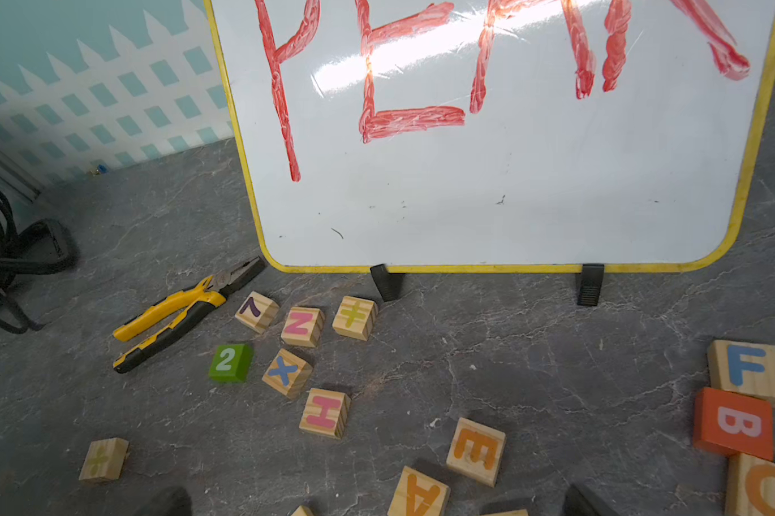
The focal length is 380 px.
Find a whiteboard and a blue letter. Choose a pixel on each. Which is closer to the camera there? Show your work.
Whiteboard: pixel (556, 180), depth ≈ 26.4 cm
Blue letter: pixel (737, 351), depth ≈ 22.3 cm
Compare the depths: 22.3 < 26.4
Answer: blue letter
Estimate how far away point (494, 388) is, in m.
0.271
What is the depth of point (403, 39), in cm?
26.5
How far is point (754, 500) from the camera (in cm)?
18.9
